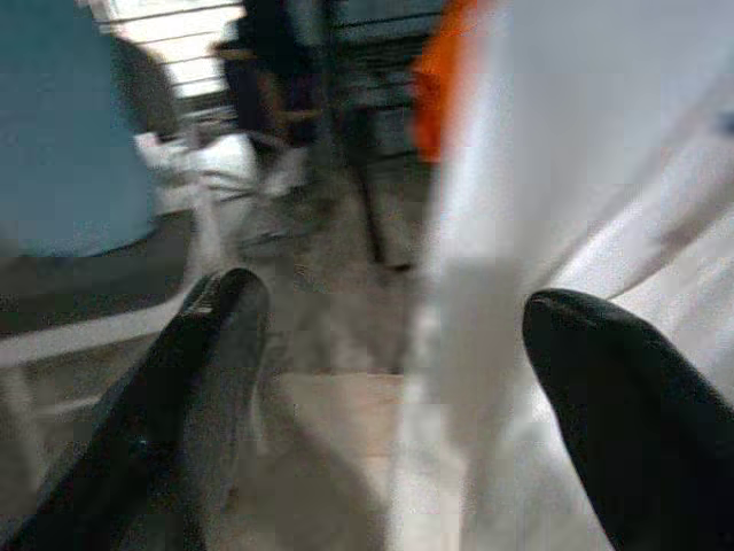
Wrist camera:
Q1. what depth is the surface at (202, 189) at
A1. 84.4 cm

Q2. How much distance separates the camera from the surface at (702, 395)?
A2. 6.3 cm

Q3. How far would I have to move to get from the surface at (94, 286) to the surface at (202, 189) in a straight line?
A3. 24.4 cm

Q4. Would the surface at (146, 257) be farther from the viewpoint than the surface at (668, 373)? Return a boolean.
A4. true

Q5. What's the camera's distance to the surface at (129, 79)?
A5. 80.6 cm

